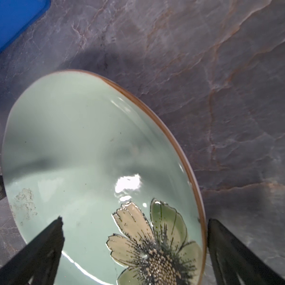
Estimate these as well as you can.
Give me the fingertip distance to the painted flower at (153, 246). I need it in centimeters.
3.7cm

